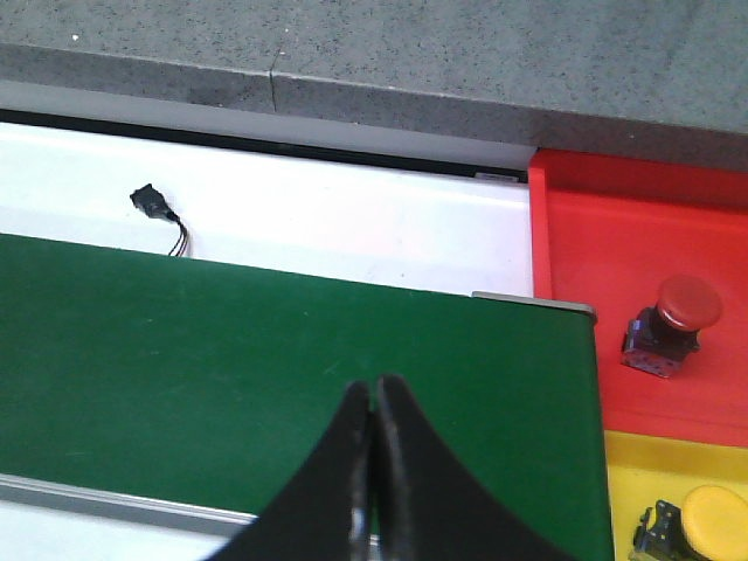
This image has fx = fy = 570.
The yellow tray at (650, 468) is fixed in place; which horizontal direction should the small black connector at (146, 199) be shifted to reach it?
right
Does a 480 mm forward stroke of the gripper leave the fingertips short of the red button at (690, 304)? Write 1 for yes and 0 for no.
0
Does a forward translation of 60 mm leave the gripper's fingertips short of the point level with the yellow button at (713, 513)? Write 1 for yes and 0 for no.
1
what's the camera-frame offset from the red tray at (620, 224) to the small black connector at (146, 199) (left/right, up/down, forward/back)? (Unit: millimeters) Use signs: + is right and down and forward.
(-398, -21, -6)
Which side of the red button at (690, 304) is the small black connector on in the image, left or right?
left
